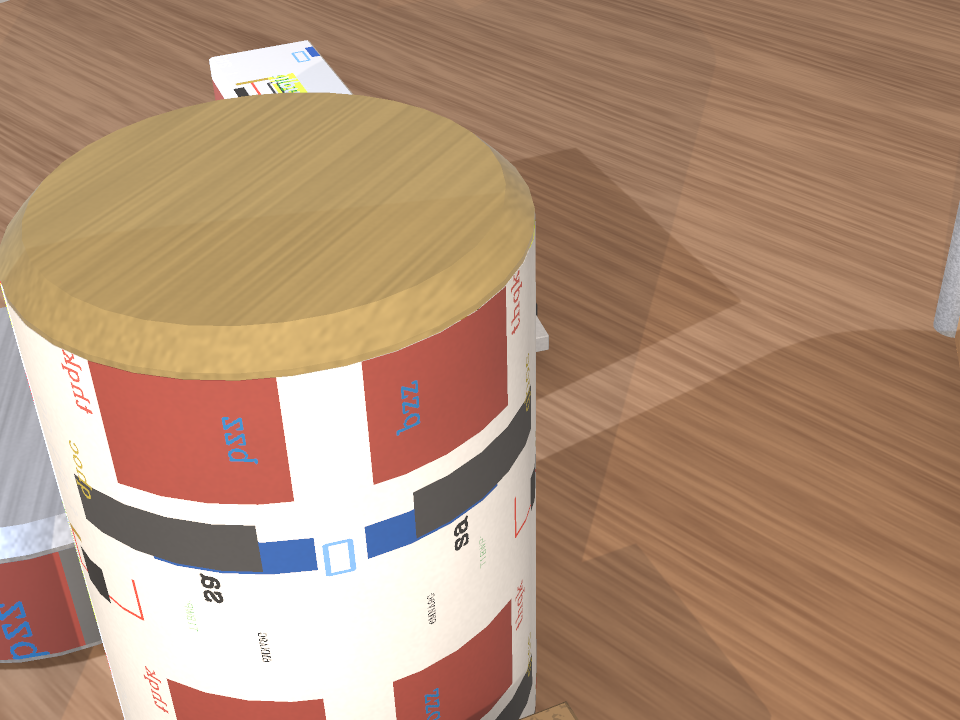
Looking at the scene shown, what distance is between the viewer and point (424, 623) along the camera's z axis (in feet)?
0.610

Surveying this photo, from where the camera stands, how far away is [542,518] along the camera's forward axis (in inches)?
11.26

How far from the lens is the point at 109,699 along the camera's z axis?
0.248m

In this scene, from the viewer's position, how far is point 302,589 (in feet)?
0.571

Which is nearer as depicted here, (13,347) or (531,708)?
(531,708)

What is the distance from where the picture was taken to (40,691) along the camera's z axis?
0.250 meters

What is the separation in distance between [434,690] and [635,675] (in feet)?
0.219

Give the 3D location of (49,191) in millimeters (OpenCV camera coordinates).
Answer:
(-60, -24, 182)

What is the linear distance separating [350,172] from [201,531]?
2.13 inches

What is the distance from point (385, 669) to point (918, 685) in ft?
0.375

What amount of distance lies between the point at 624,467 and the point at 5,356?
0.139 meters

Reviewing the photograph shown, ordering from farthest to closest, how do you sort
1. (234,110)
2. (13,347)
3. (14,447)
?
(13,347), (14,447), (234,110)

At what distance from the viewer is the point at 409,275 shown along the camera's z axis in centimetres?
16.2

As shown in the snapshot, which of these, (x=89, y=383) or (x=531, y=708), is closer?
(x=89, y=383)

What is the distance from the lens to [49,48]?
0.512 m

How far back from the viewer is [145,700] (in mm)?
200

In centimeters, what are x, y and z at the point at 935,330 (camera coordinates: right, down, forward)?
(11.9, -0.8, 34.0)

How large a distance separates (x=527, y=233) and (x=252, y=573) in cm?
5.8

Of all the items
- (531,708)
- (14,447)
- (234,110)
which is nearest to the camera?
(234,110)

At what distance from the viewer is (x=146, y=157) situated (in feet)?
0.623

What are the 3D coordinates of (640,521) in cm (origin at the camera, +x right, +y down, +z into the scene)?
(3.5, 3.5, 28.5)

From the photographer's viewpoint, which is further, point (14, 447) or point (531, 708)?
point (14, 447)

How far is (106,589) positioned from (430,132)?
82mm
